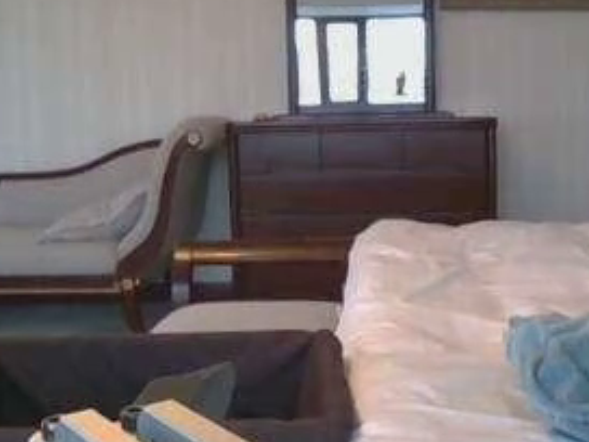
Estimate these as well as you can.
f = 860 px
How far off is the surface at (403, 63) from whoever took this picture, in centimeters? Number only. 403
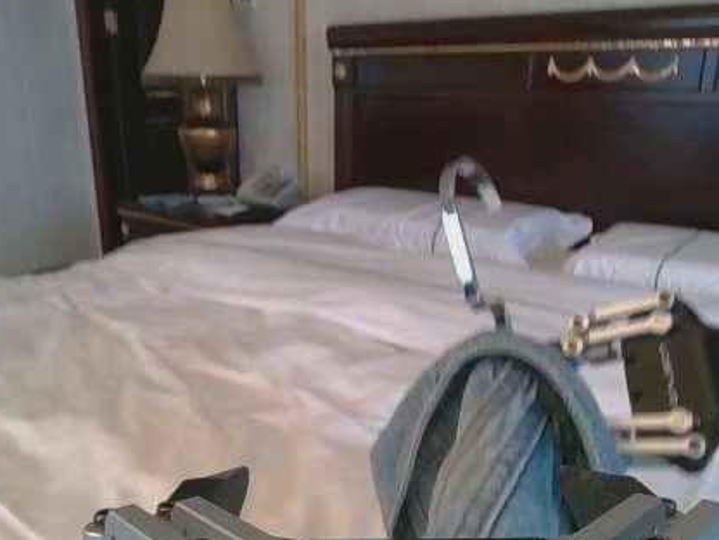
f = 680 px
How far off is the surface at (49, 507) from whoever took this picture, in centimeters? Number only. 63
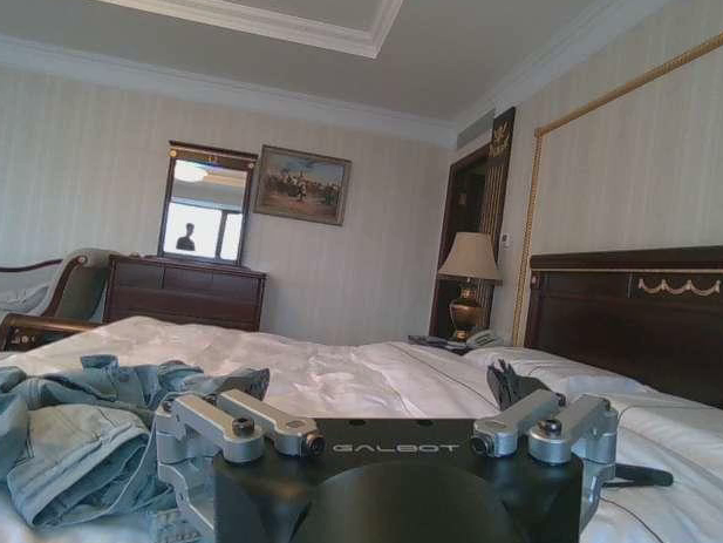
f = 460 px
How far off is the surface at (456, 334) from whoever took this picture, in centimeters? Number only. 305
